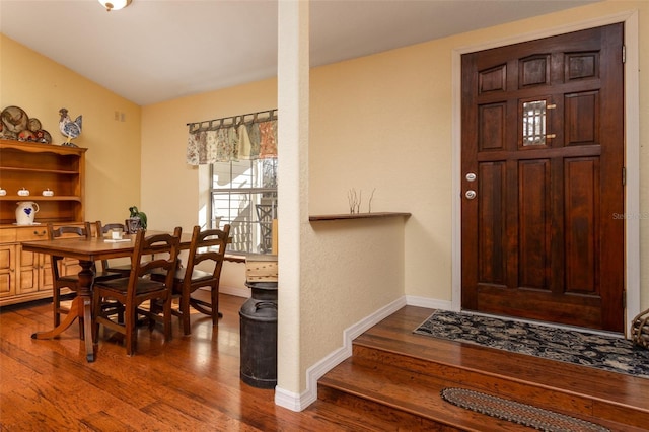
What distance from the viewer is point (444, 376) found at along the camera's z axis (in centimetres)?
213

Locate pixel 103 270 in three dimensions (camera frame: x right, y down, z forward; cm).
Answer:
(-215, 53, 365)

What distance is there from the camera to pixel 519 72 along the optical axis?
9.56 ft

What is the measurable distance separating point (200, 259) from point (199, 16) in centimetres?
210

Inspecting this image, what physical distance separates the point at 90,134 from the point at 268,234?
2.66 m

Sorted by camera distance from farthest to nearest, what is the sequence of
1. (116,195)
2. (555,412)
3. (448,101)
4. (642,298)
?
(116,195)
(448,101)
(642,298)
(555,412)

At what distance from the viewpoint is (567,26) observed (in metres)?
2.73

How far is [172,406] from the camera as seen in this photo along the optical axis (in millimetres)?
2025

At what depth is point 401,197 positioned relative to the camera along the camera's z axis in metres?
3.42

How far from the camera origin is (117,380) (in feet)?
7.58

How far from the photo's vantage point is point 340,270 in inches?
93.3

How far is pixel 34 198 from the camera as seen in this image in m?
4.04

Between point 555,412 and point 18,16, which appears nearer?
point 555,412

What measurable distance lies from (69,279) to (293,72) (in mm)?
2528

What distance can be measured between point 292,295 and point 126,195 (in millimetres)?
4159

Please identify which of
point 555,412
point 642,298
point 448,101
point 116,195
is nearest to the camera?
point 555,412

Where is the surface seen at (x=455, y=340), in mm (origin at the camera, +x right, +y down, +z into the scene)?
(871, 824, 2480)

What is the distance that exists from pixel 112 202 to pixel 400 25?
4206 mm

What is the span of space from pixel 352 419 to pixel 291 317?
597 mm

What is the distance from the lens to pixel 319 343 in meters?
2.18

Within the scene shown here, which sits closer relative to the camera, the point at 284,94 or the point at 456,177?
the point at 284,94

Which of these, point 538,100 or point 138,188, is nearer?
point 538,100

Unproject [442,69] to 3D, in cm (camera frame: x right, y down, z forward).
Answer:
(101, -126, 321)
